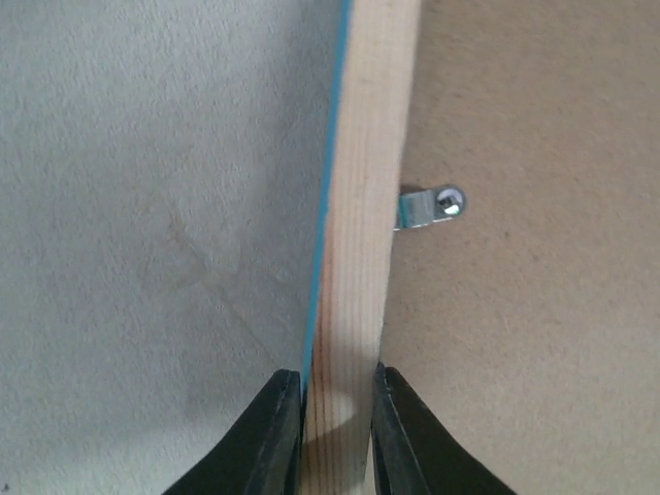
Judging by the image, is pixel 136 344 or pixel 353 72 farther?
pixel 136 344

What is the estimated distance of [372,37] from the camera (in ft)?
0.231

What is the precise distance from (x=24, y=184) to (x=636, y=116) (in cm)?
14.5

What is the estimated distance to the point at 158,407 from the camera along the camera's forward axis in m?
0.103

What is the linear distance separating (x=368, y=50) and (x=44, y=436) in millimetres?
118

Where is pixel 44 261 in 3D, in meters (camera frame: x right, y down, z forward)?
(-0.069, 0.003, 0.096)

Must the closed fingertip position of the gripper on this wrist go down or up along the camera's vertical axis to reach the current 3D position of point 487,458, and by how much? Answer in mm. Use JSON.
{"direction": "down", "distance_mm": 24}

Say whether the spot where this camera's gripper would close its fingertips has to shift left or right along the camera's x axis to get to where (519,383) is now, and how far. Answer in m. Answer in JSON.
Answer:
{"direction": "right", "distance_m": 0.047}

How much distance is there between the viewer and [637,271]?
0.100 metres

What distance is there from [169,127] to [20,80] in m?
0.034

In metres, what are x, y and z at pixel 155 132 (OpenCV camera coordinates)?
(-0.042, -0.028, 0.096)

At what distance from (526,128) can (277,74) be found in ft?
0.192

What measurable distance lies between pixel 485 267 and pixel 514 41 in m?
0.051

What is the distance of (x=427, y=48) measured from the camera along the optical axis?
0.087m

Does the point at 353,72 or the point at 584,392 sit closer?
the point at 353,72

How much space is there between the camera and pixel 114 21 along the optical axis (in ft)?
0.302

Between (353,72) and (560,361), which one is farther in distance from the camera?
(560,361)

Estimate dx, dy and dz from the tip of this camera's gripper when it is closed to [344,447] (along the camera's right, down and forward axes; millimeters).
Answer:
(1, 7, -13)

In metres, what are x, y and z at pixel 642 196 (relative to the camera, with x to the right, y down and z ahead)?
(0.076, -0.013, 0.097)

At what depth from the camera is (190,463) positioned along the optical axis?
10.6 cm

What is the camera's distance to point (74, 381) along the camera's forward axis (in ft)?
0.328

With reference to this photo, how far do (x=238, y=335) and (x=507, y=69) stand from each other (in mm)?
90

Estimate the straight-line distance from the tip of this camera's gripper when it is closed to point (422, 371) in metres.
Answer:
0.022

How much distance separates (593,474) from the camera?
112mm

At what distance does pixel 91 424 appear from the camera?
10.2 cm
